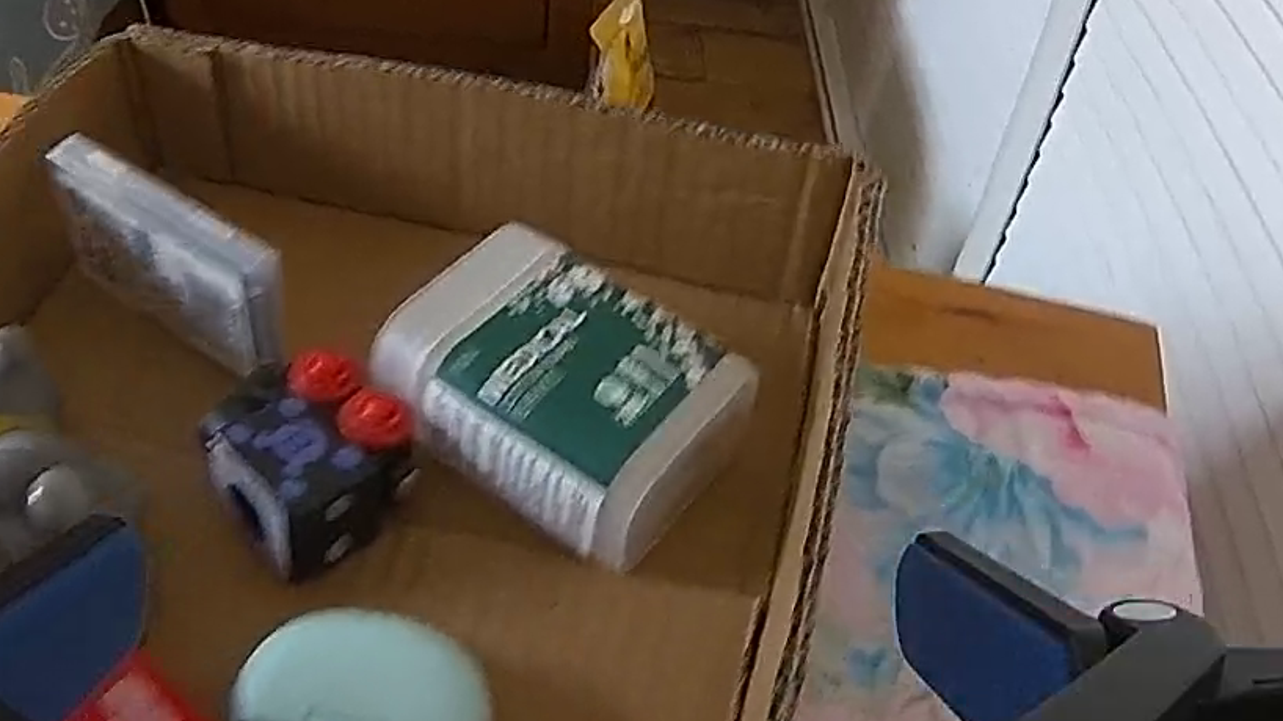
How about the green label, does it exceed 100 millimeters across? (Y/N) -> N
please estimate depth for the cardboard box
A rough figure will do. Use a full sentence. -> The distance from the camera to the cardboard box is 270 millimeters.
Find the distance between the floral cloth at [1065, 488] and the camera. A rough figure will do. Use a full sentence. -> The estimated depth of the floral cloth at [1065, 488] from the camera is 332 millimeters.
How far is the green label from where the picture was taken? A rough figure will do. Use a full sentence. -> In camera coordinates, the green label has a depth of 294 millimeters.
